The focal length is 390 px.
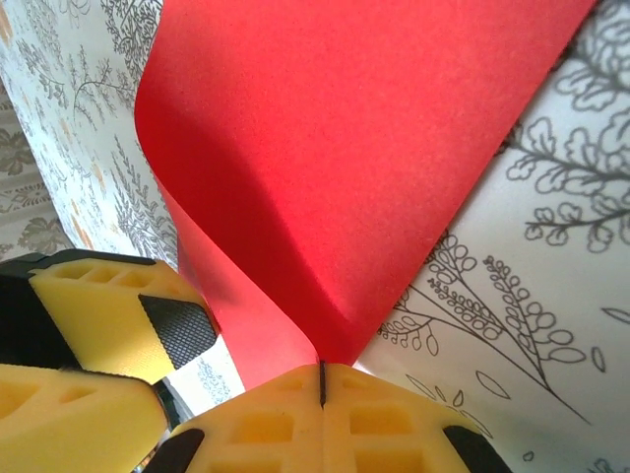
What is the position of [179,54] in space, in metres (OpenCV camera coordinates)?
(-0.036, -0.047, 0.099)

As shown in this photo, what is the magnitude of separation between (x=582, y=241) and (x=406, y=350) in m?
0.045

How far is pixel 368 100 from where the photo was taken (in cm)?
6.5

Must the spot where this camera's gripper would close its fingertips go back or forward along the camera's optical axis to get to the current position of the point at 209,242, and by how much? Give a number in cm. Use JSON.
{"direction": "forward", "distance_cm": 2.6}

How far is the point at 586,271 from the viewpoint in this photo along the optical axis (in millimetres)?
50

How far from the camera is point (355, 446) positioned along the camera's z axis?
0.058 m

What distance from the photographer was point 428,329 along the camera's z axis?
2.99 inches

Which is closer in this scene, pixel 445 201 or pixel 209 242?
pixel 445 201

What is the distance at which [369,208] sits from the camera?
73 mm

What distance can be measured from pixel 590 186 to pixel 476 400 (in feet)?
0.152

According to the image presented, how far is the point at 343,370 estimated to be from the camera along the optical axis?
0.085 meters

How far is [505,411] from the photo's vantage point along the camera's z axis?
0.069 meters

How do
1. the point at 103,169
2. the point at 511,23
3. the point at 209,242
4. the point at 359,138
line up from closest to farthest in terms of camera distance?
the point at 511,23 < the point at 359,138 < the point at 209,242 < the point at 103,169

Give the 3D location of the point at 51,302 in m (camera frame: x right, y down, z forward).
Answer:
(-0.088, 0.022, 0.126)

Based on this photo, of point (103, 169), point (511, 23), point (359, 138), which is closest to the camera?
point (511, 23)

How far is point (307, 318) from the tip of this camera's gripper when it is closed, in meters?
0.016

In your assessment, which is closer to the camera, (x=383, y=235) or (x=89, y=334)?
(x=383, y=235)

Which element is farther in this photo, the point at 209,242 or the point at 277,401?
the point at 209,242

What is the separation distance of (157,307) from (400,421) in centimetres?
8.4

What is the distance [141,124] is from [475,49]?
11.1 cm

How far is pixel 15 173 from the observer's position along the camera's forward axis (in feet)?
1.824

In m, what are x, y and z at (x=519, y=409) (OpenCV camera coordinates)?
(0.035, 0.030, 0.067)

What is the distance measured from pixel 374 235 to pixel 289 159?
0.026m

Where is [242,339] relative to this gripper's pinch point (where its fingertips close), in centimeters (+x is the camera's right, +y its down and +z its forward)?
(-2.6, -0.2, 3.4)

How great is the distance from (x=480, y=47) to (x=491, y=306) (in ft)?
0.129

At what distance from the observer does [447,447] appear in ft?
0.188

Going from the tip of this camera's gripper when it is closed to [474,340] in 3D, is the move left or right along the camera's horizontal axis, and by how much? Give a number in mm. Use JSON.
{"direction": "right", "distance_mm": 27}
